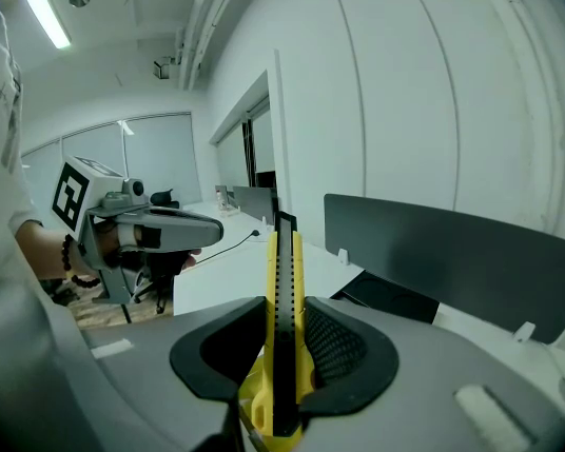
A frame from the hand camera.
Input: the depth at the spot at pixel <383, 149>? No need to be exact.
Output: Roughly 0.44 m from the viewpoint.
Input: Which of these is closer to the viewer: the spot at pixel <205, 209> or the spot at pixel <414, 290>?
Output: The closer one is the spot at pixel <414, 290>.
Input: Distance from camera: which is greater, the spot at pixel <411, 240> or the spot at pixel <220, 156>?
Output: The spot at pixel <220, 156> sits farther back.
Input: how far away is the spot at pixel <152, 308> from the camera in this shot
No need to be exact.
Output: The depth is 1.27 m.
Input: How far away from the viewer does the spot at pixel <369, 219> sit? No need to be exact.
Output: Around 0.43 m.
